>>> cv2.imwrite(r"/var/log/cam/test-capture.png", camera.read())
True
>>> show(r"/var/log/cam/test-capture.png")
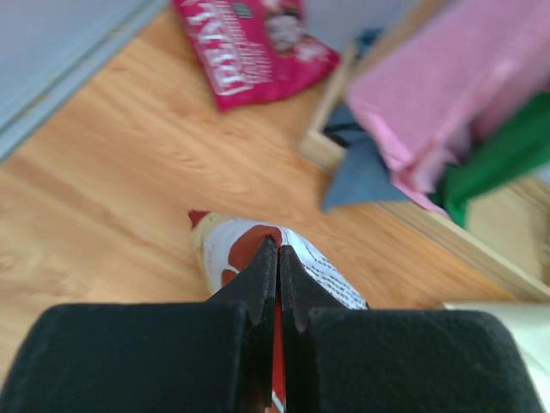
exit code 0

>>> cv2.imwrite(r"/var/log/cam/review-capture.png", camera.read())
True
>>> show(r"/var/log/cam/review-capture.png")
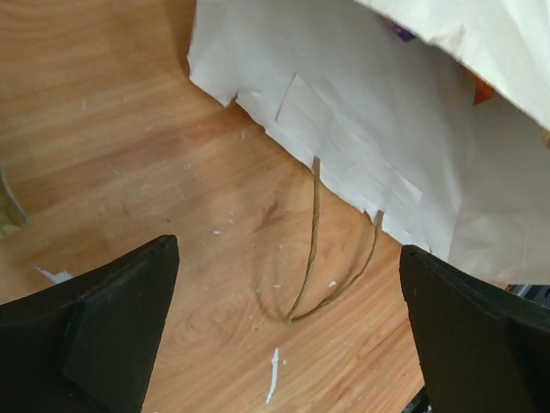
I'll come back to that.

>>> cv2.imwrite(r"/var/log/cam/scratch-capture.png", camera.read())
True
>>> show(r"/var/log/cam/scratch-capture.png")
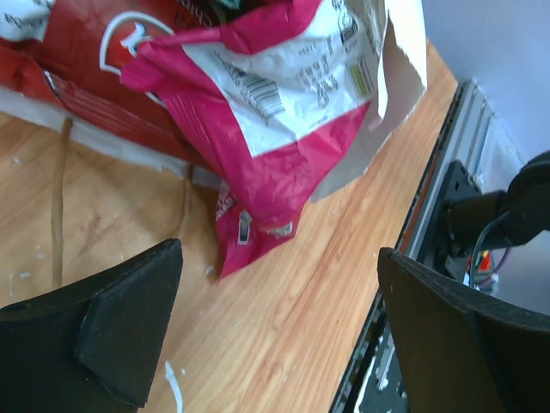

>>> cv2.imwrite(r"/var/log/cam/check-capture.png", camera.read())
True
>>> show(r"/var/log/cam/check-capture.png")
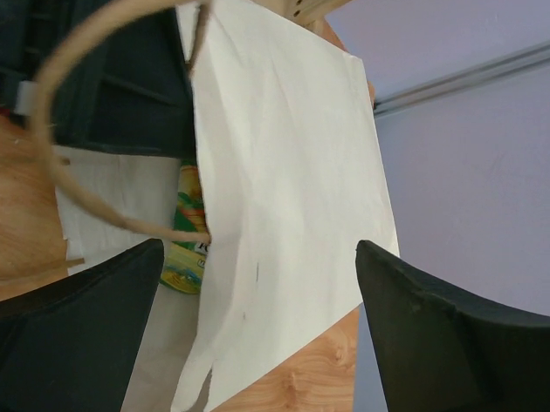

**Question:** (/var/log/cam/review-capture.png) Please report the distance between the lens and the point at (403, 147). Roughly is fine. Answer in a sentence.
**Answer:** The z-distance from the camera to the point at (403, 147) is 12 inches.

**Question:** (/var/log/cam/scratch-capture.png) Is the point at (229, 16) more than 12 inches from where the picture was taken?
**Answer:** nope

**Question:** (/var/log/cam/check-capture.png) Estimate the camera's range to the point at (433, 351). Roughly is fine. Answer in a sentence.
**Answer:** The camera's distance to the point at (433, 351) comes out to 3 inches.

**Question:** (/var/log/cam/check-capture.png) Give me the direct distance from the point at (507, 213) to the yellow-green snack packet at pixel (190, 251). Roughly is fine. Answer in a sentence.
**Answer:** The distance separating the point at (507, 213) and the yellow-green snack packet at pixel (190, 251) is roughly 20 inches.

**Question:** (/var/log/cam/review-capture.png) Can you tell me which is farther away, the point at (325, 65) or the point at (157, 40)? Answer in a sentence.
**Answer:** Between the point at (157, 40) and the point at (325, 65), the one that lies farther from the camera is the point at (325, 65).

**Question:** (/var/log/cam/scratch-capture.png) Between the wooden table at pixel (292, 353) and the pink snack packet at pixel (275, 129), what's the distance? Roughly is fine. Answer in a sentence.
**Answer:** Between the wooden table at pixel (292, 353) and the pink snack packet at pixel (275, 129), the distance is 6 inches.

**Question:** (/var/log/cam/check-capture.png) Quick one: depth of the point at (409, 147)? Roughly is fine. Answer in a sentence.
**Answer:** The z-distance from the camera to the point at (409, 147) is 27 inches.

